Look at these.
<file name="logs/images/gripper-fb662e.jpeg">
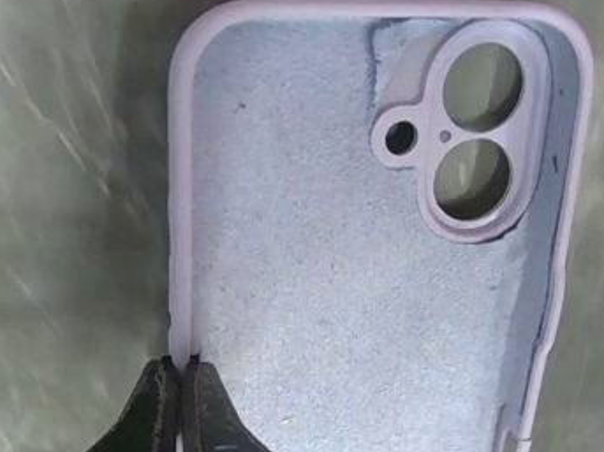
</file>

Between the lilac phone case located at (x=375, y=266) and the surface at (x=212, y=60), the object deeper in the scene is the lilac phone case located at (x=375, y=266).
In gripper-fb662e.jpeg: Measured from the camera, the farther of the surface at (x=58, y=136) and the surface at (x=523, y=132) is the surface at (x=523, y=132).
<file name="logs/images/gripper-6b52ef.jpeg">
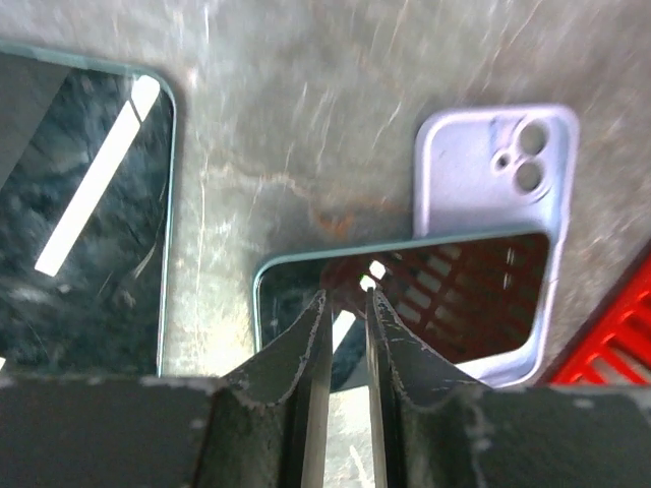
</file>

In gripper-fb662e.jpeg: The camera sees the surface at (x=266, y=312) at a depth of 156 millimeters.
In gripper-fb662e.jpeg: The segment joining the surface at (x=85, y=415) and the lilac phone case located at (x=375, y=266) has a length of 70 millimeters.
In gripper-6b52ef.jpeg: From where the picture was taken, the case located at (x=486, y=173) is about 199 millimeters away.
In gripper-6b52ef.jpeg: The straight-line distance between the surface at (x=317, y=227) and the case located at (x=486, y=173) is 82 millimeters.
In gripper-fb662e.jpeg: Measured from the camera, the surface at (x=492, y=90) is 155 millimeters away.
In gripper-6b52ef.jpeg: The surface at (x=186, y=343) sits 202 millimeters from the camera.
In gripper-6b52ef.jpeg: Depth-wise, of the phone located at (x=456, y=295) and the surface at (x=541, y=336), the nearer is the phone located at (x=456, y=295).
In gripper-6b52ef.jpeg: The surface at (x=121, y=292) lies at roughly 178 millimeters from the camera.
